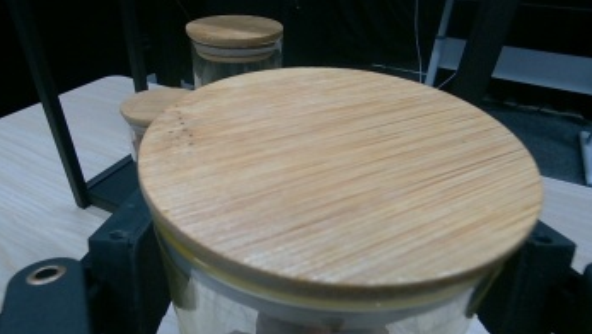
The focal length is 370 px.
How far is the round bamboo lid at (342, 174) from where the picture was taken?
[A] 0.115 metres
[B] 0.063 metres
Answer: [B]
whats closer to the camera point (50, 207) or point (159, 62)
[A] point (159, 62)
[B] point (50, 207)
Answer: [B]
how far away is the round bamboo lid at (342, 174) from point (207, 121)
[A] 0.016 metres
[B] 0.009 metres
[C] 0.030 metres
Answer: [C]
